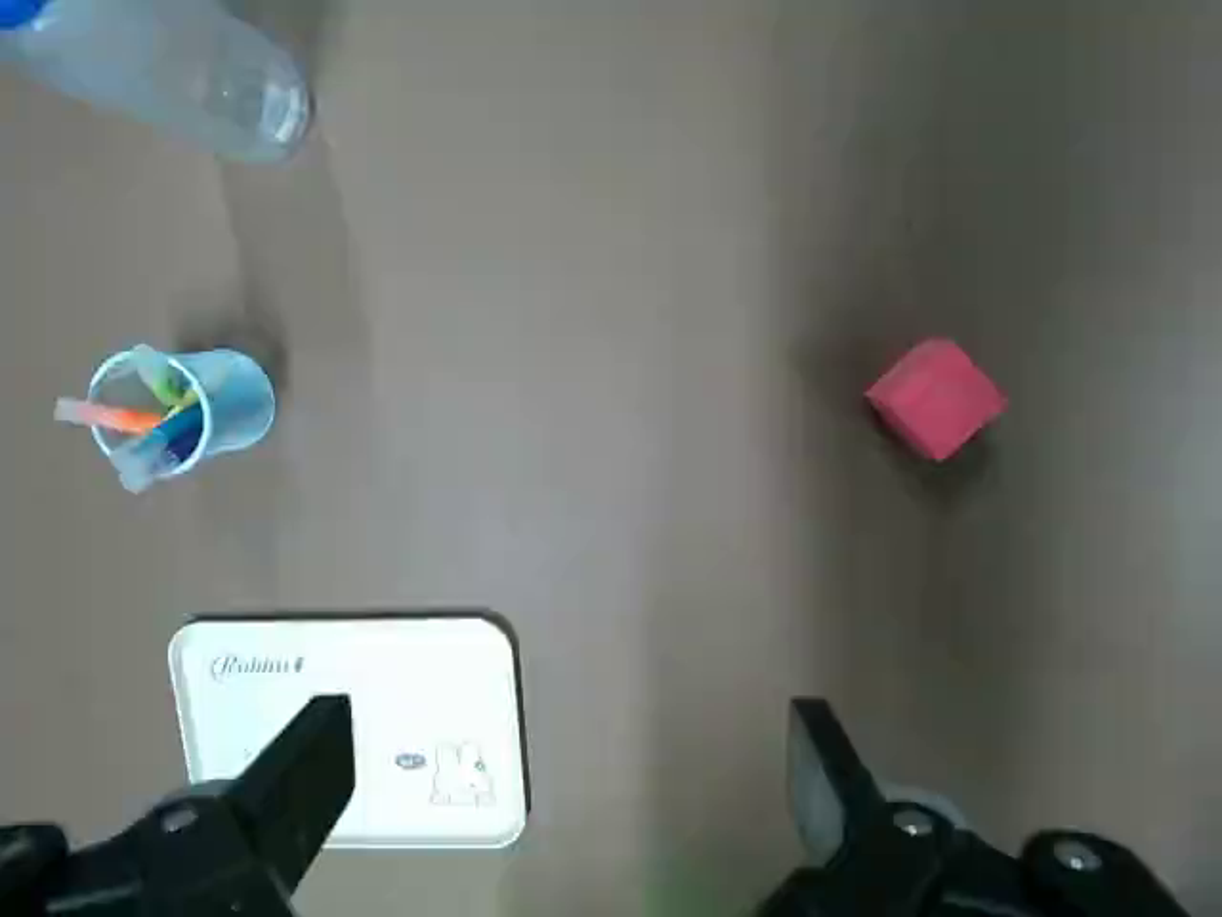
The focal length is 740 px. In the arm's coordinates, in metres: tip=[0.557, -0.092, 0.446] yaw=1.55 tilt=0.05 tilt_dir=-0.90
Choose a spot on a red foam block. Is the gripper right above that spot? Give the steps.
Red foam block: pixel (934, 398)
Where the gripper would land: (636, 442)
Offset right in the picture ≈ 0.210 m
Offset up in the picture ≈ 0.040 m
Picture right, in the arm's axes = (cos(yaw), sin(yaw)) = (cos(1.55), sin(1.55)) = (0.021, 1.000)
Picture up, in the arm's axes = (-sin(yaw), cos(yaw)) = (-1.000, 0.021)
Move = offset right × picture right + offset up × picture up = 0.210 × (0.021, 1.000) + 0.040 × (-1.000, 0.021) = (-0.036, 0.211) m
New position = tip + move = (0.557, -0.092) + (-0.036, 0.211) = (0.521, 0.119) m
Distance to move = √((-0.036)² + 0.211²) = 0.214 m
Lined up (within 0.02 m)? 0.214 ≥ 0.02, so no
